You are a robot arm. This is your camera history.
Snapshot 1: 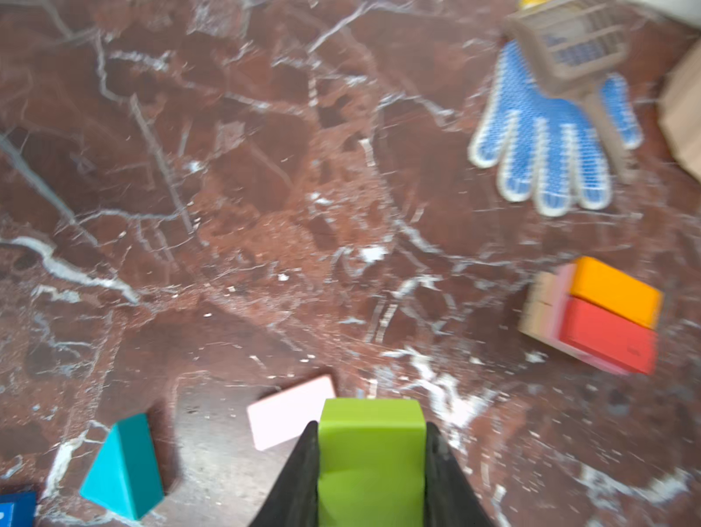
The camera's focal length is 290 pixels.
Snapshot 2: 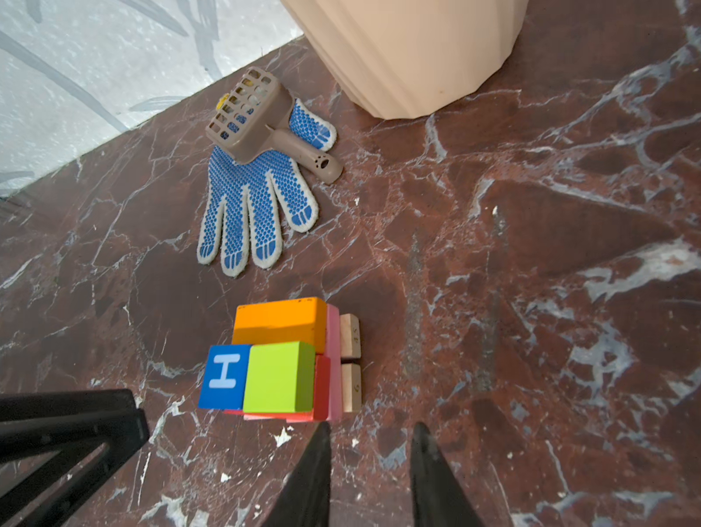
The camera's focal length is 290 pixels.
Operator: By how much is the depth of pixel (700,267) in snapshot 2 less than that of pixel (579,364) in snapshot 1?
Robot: 10.2 cm
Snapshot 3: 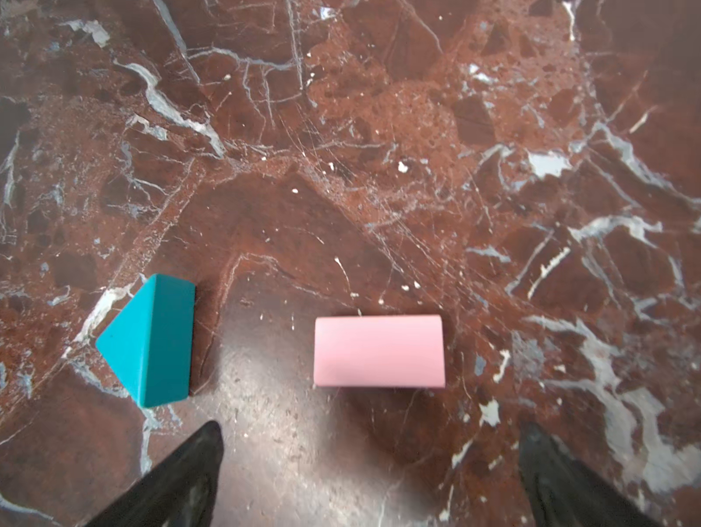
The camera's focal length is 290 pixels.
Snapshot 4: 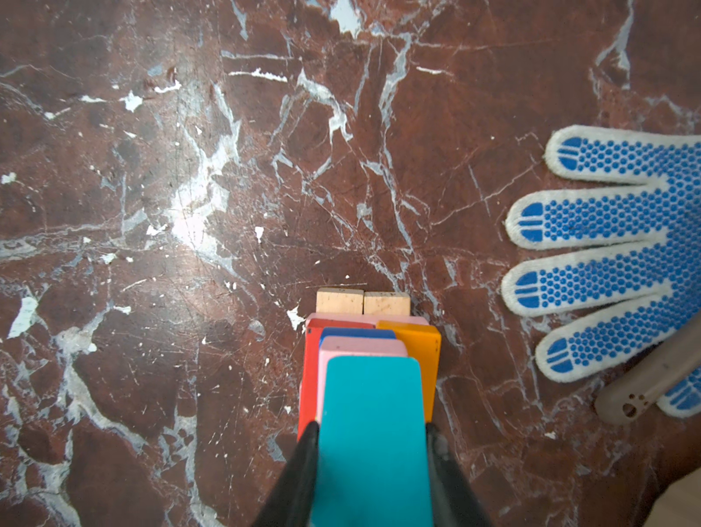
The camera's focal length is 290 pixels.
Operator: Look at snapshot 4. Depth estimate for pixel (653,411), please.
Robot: 16.6 cm
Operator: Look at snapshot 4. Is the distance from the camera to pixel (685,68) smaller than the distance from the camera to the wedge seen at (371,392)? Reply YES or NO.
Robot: NO
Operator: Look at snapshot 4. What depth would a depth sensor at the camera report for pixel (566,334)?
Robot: 16.1 cm
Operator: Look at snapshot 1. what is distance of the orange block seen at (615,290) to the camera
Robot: 20.5 cm
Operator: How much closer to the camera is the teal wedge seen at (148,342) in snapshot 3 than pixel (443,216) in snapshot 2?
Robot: 5.7 cm
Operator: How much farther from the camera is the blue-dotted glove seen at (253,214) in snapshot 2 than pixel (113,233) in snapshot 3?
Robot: 7.8 cm
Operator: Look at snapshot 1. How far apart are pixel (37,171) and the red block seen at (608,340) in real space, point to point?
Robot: 47.3 cm
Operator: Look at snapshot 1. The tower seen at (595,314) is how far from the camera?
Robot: 20.1 cm
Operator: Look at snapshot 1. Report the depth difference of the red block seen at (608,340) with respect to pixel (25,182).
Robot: -7.2 cm
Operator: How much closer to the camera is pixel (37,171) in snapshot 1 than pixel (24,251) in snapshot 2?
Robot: 20.0 cm
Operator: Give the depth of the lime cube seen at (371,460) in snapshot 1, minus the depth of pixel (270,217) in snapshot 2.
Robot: -18.5 cm
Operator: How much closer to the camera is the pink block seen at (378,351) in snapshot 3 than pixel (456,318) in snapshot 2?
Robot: 3.8 cm
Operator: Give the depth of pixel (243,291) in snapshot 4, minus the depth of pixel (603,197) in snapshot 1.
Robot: -8.7 cm
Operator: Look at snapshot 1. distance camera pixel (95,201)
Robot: 26.6 cm
